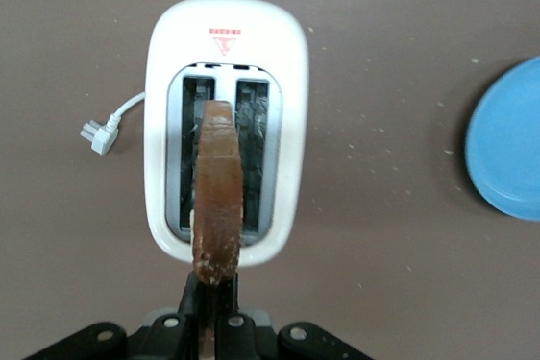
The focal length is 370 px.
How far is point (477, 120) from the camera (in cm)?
42.7
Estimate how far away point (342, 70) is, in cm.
43.5
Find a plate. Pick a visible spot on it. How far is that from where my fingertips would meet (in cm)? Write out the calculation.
Where the fingertips would meet: pixel (212, 292), depth ≈ 16.4 cm
Plate: pixel (503, 140), depth ≈ 44.1 cm
Forward = object depth - fingertip depth = 44.1 - 16.4 = 27.7 cm
Right of the fingertips ≈ 33.0 cm
Down from the fingertips ≈ -7.6 cm
Straight-line distance = √(forward² + right² + down²) = √(27.7² + 33.0² + (-7.6)²) = 43.7 cm
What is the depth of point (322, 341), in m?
0.105
